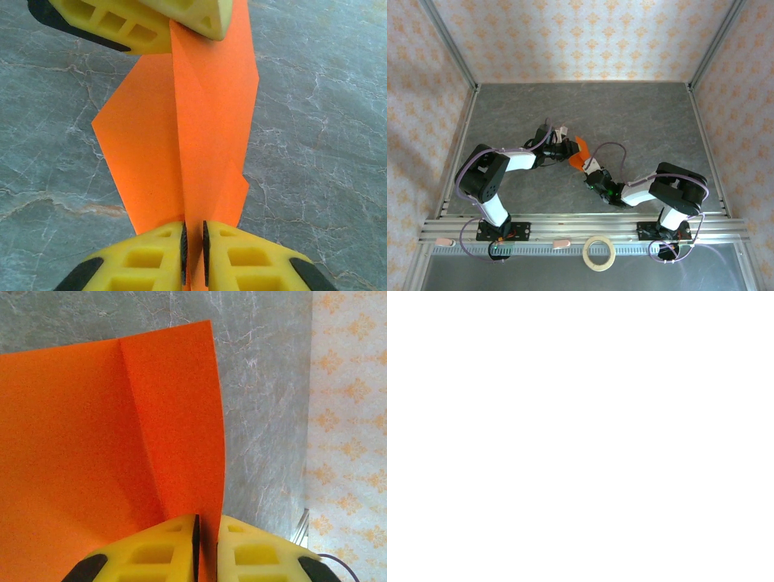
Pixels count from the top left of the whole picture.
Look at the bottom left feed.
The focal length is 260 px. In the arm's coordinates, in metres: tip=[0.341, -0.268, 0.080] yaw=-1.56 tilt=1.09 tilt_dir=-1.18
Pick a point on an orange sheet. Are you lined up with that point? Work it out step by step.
Orange sheet: at (97, 441)
Going straight down, the gripper lands at: (101, 500)
Gap right in the image ~ -0.001 m
Gap up in the image ~ 0.030 m
Image right, in the arm's axes = (cos(yaw), sin(yaw)) = (cos(-1.56), sin(-1.56)) = (0.011, -1.000)
Image up, in the arm's axes = (-sin(yaw), cos(yaw)) = (1.000, 0.011)
Move = gap right * image right + gap up * image up = -0.001 * (0.011, -1.000) + 0.030 * (1.000, 0.011) = (0.030, 0.001) m
Target = tip + move = (0.341, -0.268) + (0.030, 0.001) = (0.371, -0.267) m
Distance to move = sqrt(0.030**2 + 0.001**2) = 0.030 m
Lined up (within 0.02 m)? 0.030 >= 0.02, so no
